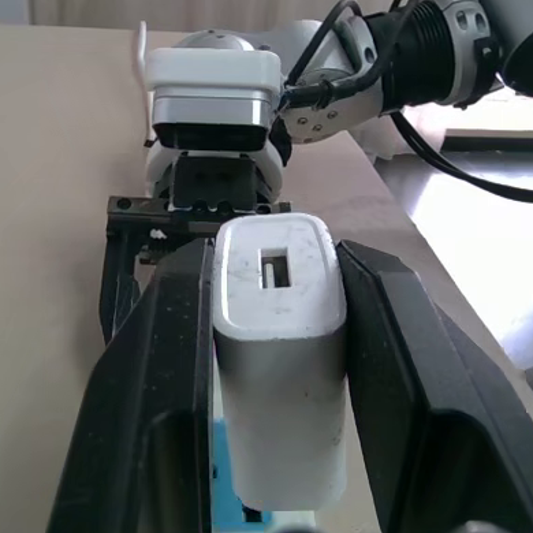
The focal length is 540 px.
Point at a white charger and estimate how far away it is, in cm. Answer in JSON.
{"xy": [280, 366], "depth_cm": 8.4}
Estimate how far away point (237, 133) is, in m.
0.187
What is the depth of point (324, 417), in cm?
9.2
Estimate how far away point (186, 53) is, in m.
0.178
